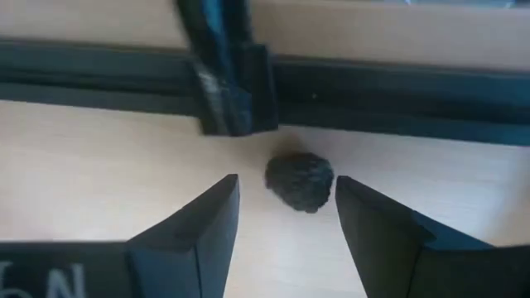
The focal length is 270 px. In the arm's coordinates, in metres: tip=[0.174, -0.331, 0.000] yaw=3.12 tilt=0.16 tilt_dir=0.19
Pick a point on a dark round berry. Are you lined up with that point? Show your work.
Dark round berry: pixel (300, 181)
Where the gripper would land: (291, 195)
Offset right in the image ~ 0.004 m
Offset up in the image ~ 0.010 m
Image right, in the arm's axes = (cos(yaw), sin(yaw)) = (cos(3.12), sin(3.12)) = (-1.000, 0.022)
Image up, in the arm's axes = (-sin(yaw), cos(yaw)) = (-0.022, -1.000)
Move = offset right * image right + offset up * image up = 0.004 * (-1.000, 0.022) + 0.010 * (-0.022, -1.000) = (-0.004, -0.010) m
New position = tip + move = (0.174, -0.331) + (-0.004, -0.010) = (0.170, -0.341) m
Length of the move = sqrt((-0.004)**2 + (-0.010)**2) = 0.011 m
Lined up (within 0.02 m)? 0.011 < 0.02, so yes
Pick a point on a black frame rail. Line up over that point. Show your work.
Black frame rail: pixel (168, 81)
Where the gripper would land: (291, 195)
Offset right in the image ~ -0.040 m
Offset up in the image ~ 0.046 m
Image right, in the arm's axes = (cos(yaw), sin(yaw)) = (cos(3.12), sin(3.12)) = (-1.000, 0.022)
Image up, in the arm's axes = (-sin(yaw), cos(yaw)) = (-0.022, -1.000)
Move = offset right * image right + offset up * image up = -0.040 * (-1.000, 0.022) + 0.046 * (-0.022, -1.000) = (0.039, -0.047) m
New position = tip + move = (0.174, -0.331) + (0.039, -0.047) = (0.213, -0.378) m
Length of the move = sqrt(0.039**2 + (-0.047)**2) = 0.061 m
Lined up to begin with (within 0.02 m)? 0.061 >= 0.02, so no
